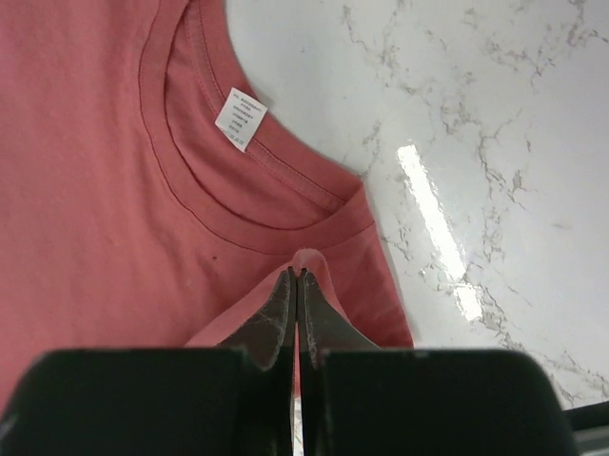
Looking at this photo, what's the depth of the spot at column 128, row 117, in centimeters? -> About 25.8 cm from the camera.
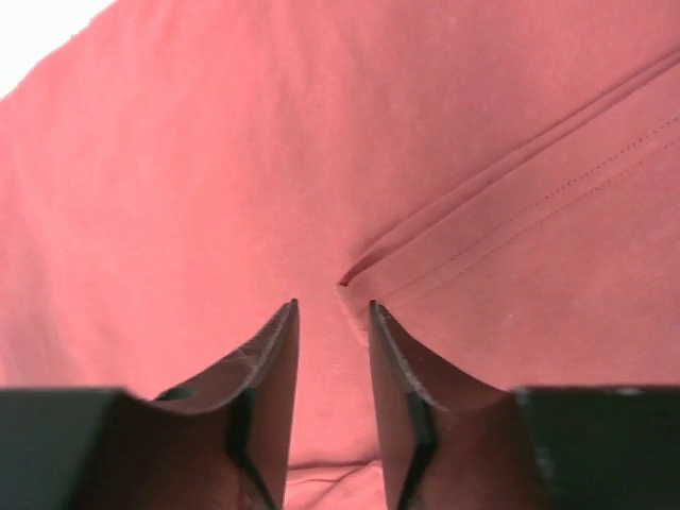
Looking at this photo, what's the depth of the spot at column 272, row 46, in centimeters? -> About 18.8 cm from the camera.
